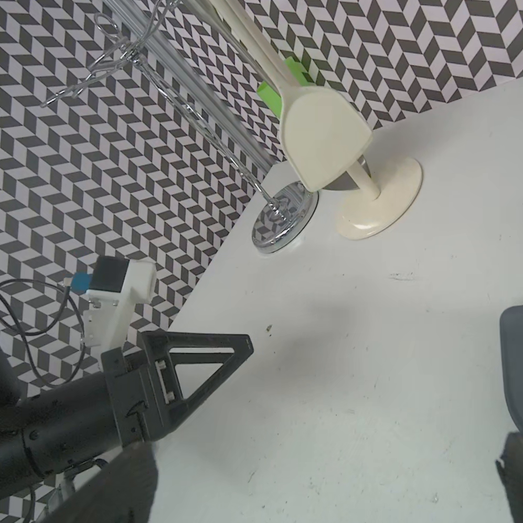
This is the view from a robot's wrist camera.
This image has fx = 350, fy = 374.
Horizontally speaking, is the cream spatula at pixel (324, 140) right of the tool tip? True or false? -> True
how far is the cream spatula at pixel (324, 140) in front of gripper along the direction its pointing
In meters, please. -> 0.37 m
